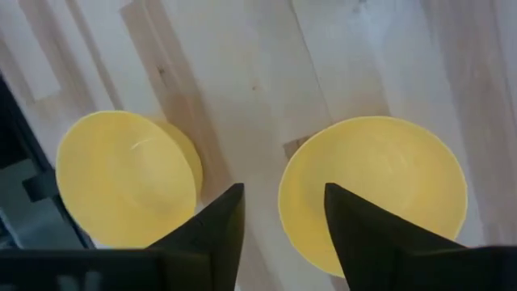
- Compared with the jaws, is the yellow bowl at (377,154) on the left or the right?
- Right.
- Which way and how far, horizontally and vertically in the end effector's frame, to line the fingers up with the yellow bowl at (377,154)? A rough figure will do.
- Right by 8 cm; down by 2 cm.
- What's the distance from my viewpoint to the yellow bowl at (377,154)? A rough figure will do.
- Approx. 20 cm.
